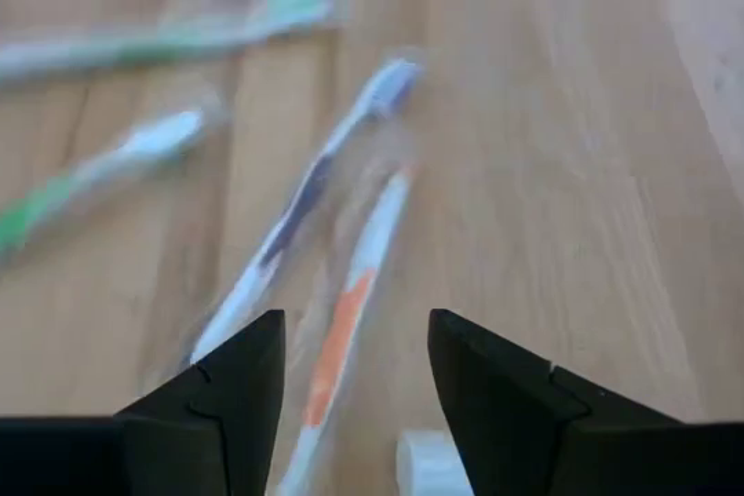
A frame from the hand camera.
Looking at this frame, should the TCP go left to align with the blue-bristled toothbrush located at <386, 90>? No.
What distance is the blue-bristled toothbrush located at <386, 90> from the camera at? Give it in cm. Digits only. 21.0
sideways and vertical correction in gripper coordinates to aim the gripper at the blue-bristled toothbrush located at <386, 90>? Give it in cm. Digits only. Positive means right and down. [2.4, -5.3]
